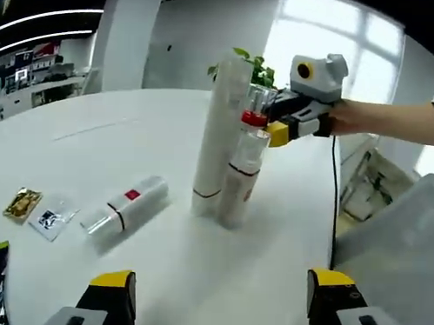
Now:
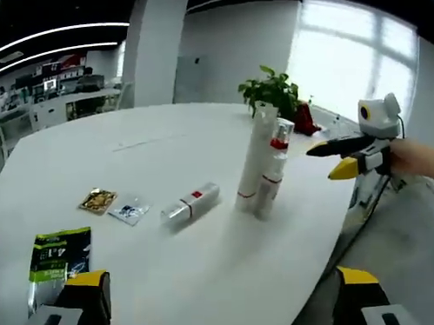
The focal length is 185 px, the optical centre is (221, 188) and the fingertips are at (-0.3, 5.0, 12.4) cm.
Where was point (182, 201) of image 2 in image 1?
[110, 205]
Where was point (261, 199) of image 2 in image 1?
[228, 199]
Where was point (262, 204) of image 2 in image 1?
[230, 207]
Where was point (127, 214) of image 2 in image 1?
[47, 223]
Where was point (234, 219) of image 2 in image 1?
[188, 229]
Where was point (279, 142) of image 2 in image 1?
[255, 116]
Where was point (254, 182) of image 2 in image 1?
[217, 174]
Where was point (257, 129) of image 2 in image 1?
[221, 92]
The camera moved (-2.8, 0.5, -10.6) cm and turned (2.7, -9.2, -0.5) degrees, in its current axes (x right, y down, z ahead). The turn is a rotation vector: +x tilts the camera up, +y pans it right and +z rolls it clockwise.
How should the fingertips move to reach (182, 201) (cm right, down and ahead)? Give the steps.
Match in image 1: (110, 205)
Lens distortion: too large to triangulate
Depth ≈ 29.6 cm
Right of the camera ≈ -6.4 cm
Down from the camera ≈ 2.1 cm
From the fingertips = (right, down, depth) - fingertips = (-6.4, 2.1, 29.6) - (-0.3, 5.0, 12.4) = (-6.1, -2.9, 17.2) cm
Between the fingers? no
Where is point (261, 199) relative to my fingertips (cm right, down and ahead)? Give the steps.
Match in image 1: (228, 199)
Lens distortion: small
Corrected for the turn = (228, 199) rotated by (-2.7, 9.2, 0.5) degrees = (258, 208)
Parallax in y = 208 - 199 = 9 px, too small to triangulate
Depth ≈ 31.0 cm
Right of the camera = (x - centre x) × depth / focal length = (261 - 221) × 31.0 / 185 = 6.7 cm
Down from the camera = (y - centre y) × depth / focal length = (199 - 188) × 31.0 / 185 = 1.8 cm
From the fingertips = (right, down, depth) - fingertips = (6.7, 1.8, 31.0) - (-0.3, 5.0, 12.4) = (7.0, -3.2, 18.6) cm
Between the fingers? no
